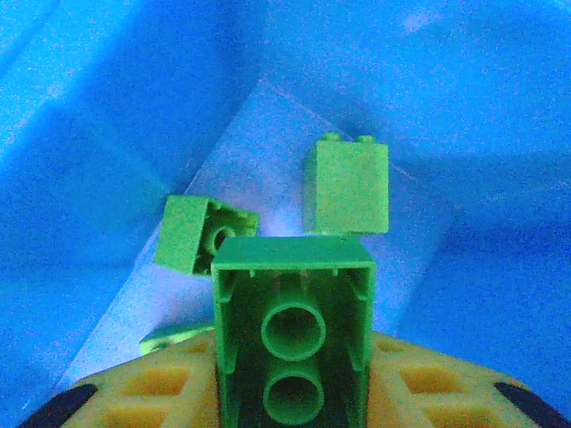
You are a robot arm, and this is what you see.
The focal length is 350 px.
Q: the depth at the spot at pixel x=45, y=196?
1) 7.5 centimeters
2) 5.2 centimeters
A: 1) 7.5 centimeters
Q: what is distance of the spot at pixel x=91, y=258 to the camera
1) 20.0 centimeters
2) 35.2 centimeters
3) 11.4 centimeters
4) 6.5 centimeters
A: 3) 11.4 centimeters
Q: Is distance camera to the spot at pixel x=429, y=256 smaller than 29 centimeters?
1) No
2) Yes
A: 2) Yes
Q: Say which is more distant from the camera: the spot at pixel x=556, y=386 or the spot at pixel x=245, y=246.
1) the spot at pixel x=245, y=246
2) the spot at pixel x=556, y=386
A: 2) the spot at pixel x=556, y=386
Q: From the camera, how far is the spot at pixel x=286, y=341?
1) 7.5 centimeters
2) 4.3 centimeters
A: 1) 7.5 centimeters
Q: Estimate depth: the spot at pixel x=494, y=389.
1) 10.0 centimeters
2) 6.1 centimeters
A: 2) 6.1 centimeters
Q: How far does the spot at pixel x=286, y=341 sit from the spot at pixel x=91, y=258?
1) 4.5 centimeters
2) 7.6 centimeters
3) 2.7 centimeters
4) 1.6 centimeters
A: 2) 7.6 centimeters
